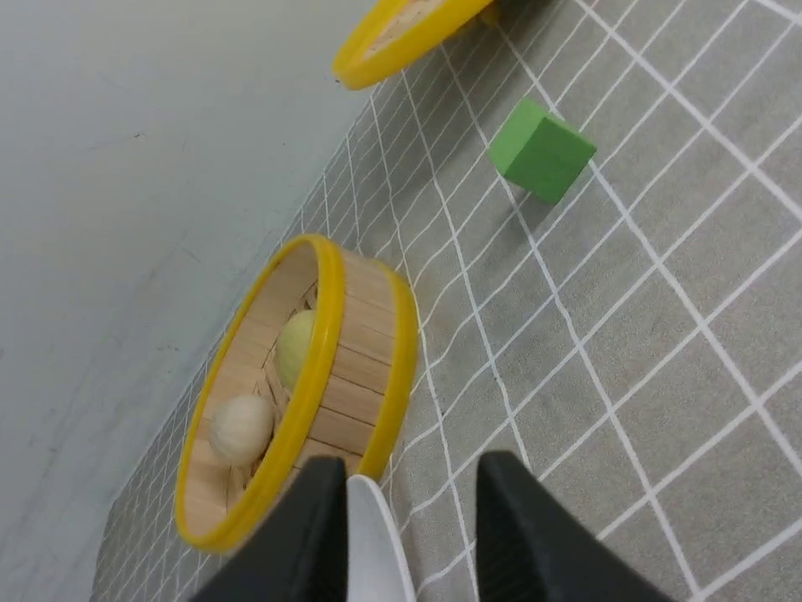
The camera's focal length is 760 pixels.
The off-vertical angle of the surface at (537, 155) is 2 degrees.
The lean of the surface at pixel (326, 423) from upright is 3 degrees.
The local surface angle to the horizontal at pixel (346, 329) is 86 degrees.
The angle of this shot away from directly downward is 66 degrees.
